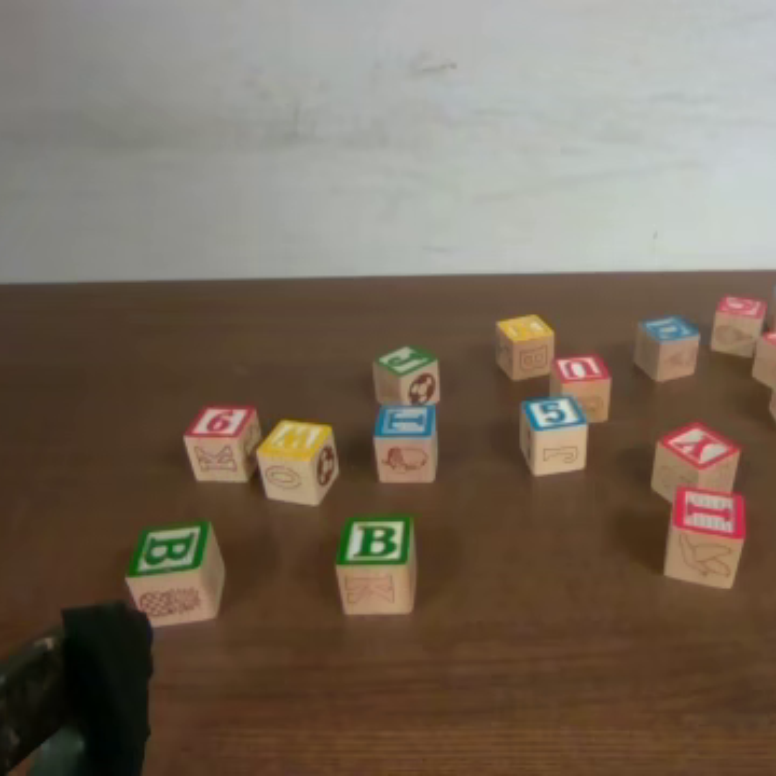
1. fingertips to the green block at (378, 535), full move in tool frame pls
left by 0.049 m, down by 0.118 m, forward by 0.173 m
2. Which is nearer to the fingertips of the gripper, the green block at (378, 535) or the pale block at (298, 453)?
the green block
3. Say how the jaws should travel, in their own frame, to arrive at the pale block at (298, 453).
left by 0.098 m, down by 0.113 m, forward by 0.232 m
